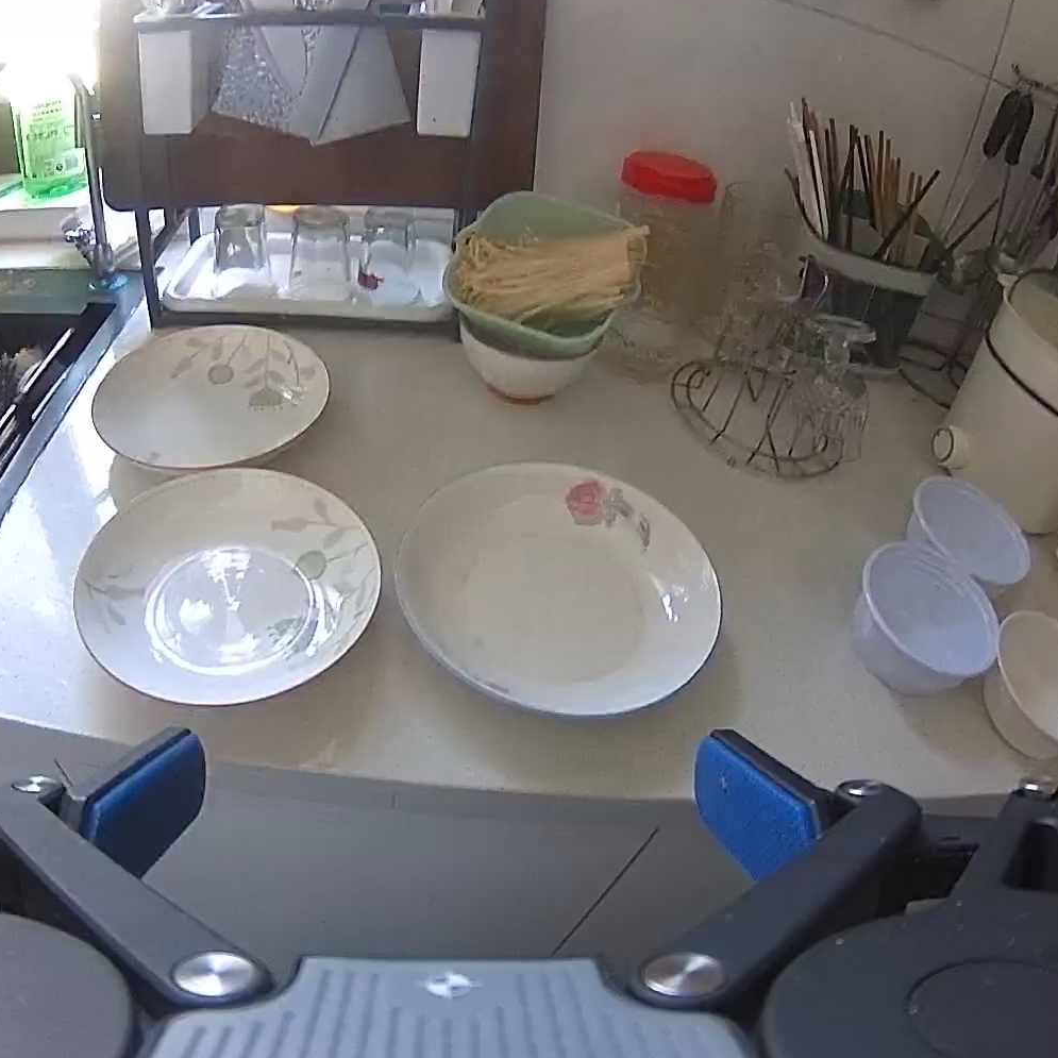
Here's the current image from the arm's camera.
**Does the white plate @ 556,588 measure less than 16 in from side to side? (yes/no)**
yes

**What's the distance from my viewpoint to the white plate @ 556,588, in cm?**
51.3 cm

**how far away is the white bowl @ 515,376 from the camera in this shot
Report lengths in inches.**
24.0 in

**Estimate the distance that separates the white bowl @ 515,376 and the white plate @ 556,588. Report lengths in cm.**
18.8 cm

